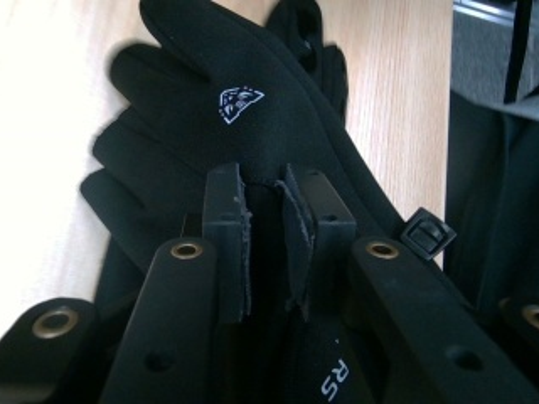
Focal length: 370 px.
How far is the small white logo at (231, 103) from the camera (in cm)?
10.0
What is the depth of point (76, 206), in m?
0.165
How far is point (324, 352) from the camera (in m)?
0.102
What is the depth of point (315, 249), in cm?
8.2
